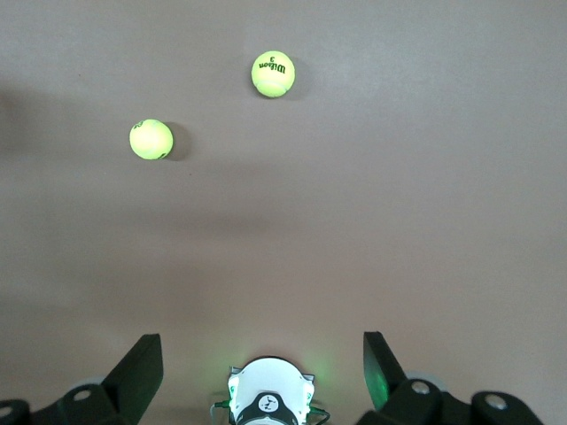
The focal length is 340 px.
Operator: How far does the tennis ball at column 272, row 68 sit from the gripper fingertips? In centimetres, please. Round it.
Robot: 45 cm.
